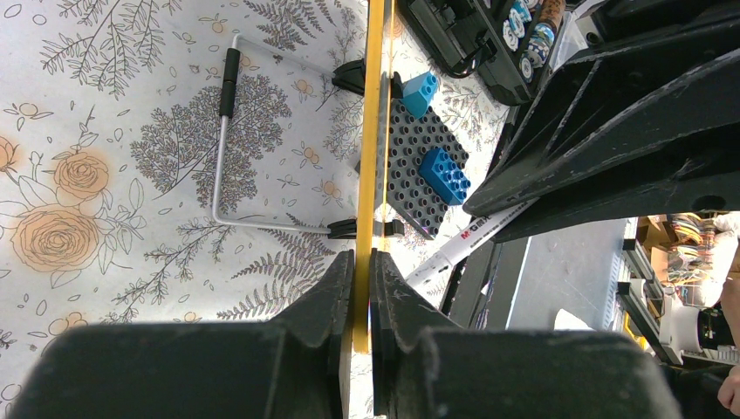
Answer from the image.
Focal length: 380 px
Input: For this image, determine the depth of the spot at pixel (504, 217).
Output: About 6.3 inches.
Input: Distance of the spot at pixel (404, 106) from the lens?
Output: About 15.8 inches.
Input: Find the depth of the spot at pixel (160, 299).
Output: About 10.0 inches.
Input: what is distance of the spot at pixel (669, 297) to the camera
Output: About 38.9 inches.
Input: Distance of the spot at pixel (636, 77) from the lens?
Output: About 5.5 inches.
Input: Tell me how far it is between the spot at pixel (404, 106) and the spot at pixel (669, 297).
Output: About 40.1 inches.
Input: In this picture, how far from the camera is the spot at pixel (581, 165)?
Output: About 5.2 inches.
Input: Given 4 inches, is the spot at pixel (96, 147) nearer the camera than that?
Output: No.
